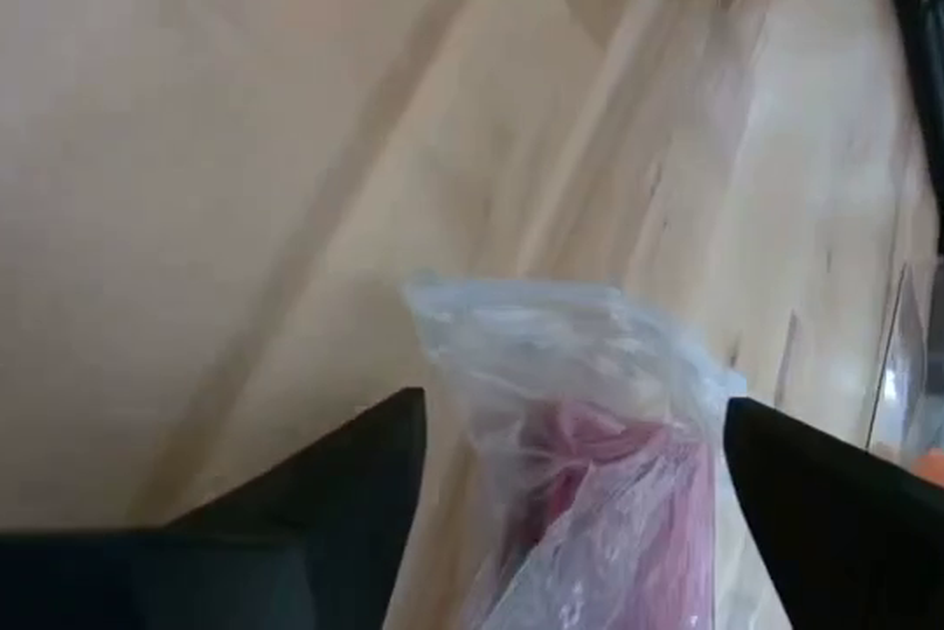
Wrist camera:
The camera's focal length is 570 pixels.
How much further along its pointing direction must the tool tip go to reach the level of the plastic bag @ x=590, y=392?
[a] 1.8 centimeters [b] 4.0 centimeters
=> [b] 4.0 centimeters
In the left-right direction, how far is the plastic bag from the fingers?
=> Right 0.7 centimeters
